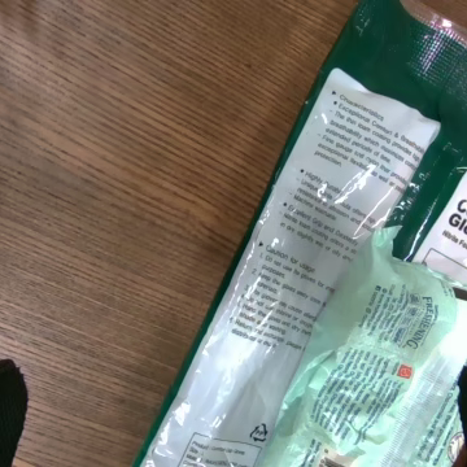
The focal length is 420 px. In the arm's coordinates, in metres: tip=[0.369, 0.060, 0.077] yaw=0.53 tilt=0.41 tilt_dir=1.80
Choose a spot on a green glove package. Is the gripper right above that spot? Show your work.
Green glove package: at (441, 148)
Where the gripper would land: (217, 299)
Error right in the image ~ 0.095 m
Error up in the image ~ 0.065 m
Image right, in the arm's axes = (cos(yaw), sin(yaw)) = (cos(0.53), sin(0.53)) = (0.863, 0.506)
Image up, in the arm's axes = (-sin(yaw), cos(yaw)) = (-0.506, 0.863)
Move = error right * image right + error up * image up = 0.095 * (0.863, 0.506) + 0.065 * (-0.506, 0.863) = (0.049, 0.104) m
Goal = tip + move = (0.369, 0.060) + (0.049, 0.104) = (0.418, 0.164) m
Distance to move = sqrt(0.049**2 + 0.104**2) = 0.115 m
Lined up (within 0.02 m)? 0.115 >= 0.02, so no
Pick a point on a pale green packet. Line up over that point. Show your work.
Pale green packet: at (404, 324)
Where the gripper would land: (217, 299)
Error right in the image ~ 0.063 m
Error up in the image ~ -0.002 m
Image right, in the arm's axes = (cos(yaw), sin(yaw)) = (cos(0.53), sin(0.53)) = (0.863, 0.506)
Image up, in the arm's axes = (-sin(yaw), cos(yaw)) = (-0.506, 0.863)
Move = error right * image right + error up * image up = 0.063 * (0.863, 0.506) + (-0.002) * (-0.506, 0.863) = (0.055, 0.030) m
Goal = tip + move = (0.369, 0.060) + (0.055, 0.030) = (0.424, 0.090) m
Distance to move = sqrt(0.055**2 + 0.030**2) = 0.063 m
Lined up to begin with (within 0.02 m)? 0.063 >= 0.02, so no
